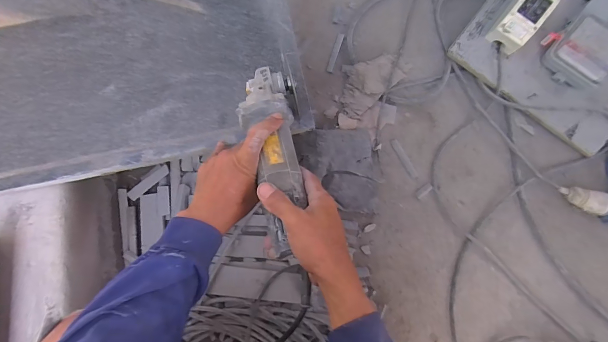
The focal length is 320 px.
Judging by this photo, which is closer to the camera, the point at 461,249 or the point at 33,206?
the point at 33,206

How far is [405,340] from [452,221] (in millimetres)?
268

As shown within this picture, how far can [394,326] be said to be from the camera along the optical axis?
673mm

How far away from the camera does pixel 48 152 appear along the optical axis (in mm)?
540

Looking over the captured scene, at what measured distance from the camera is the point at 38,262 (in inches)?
20.21

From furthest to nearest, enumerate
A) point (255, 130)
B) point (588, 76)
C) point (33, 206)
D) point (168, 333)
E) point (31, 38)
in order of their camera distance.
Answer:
point (588, 76), point (31, 38), point (33, 206), point (255, 130), point (168, 333)

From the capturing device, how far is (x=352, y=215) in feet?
2.36

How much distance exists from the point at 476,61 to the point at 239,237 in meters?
0.68

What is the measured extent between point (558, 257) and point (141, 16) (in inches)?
37.72

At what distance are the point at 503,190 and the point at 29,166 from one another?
0.93 m

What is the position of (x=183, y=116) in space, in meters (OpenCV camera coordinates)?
(-0.198, -0.090, 0.532)

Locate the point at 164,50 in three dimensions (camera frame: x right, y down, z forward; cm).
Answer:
(-24.1, -20.7, 55.9)

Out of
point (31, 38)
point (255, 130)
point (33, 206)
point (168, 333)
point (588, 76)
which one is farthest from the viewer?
point (588, 76)

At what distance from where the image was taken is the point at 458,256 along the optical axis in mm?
700

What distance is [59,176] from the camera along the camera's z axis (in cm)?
53.4

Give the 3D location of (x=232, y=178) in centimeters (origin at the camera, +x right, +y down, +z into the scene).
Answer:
(-8.8, 1.0, 39.9)

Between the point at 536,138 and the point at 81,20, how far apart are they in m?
0.97

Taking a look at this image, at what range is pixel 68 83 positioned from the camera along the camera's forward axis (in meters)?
0.56

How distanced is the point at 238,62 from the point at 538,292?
761mm

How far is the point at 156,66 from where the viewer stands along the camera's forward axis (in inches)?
21.64

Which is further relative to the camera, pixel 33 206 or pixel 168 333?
pixel 33 206

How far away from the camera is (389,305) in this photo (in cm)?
68.5

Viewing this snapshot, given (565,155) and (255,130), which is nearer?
(255,130)
